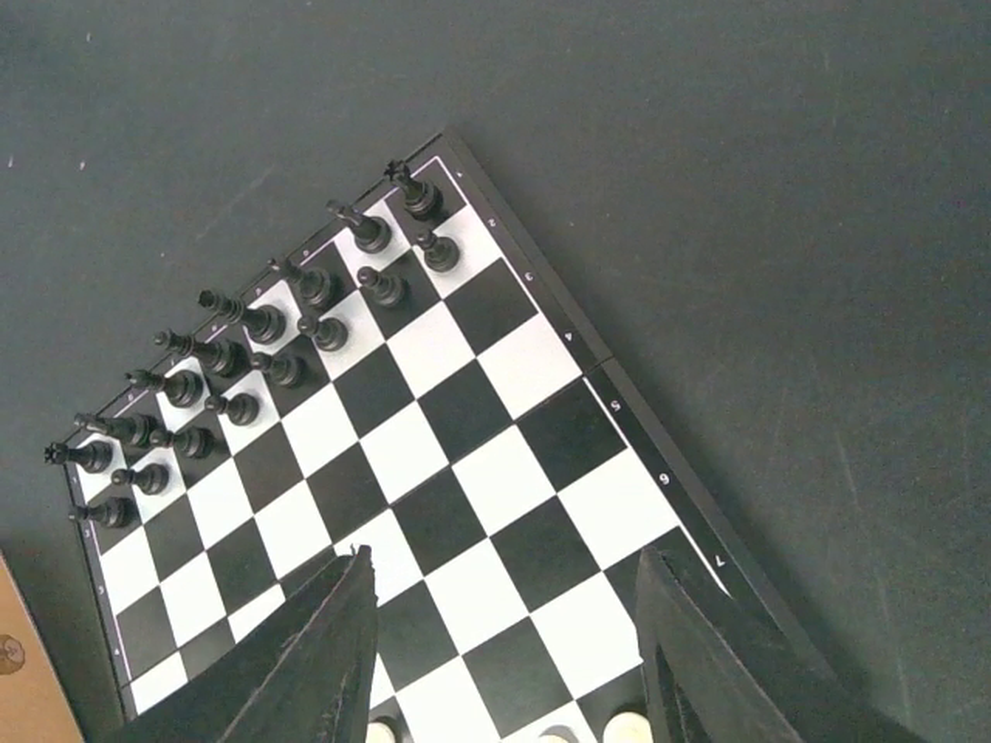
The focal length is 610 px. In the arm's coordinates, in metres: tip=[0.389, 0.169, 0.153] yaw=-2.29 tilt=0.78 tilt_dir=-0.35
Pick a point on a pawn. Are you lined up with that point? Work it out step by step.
Pawn: pixel (239, 409)
Going straight down, the gripper lands at: (629, 556)
Error right in the image ≈ -0.174 m
Error up in the image ≈ 0.065 m
Image right, in the arm's axes = (cos(yaw), sin(yaw)) = (cos(-2.29), sin(-2.29)) = (-0.659, -0.752)
Image up, in the arm's axes = (-sin(yaw), cos(yaw)) = (0.752, -0.659)
Move = error right * image right + error up * image up = -0.174 * (-0.659, -0.752) + 0.065 * (0.752, -0.659) = (0.164, 0.088) m
New position = tip + move = (0.389, 0.169) + (0.164, 0.088) = (0.553, 0.257) m
Length of the move = sqrt(0.164^2 + 0.088^2) = 0.186 m
Lined up (within 0.02 m)? 0.186 >= 0.02, so no
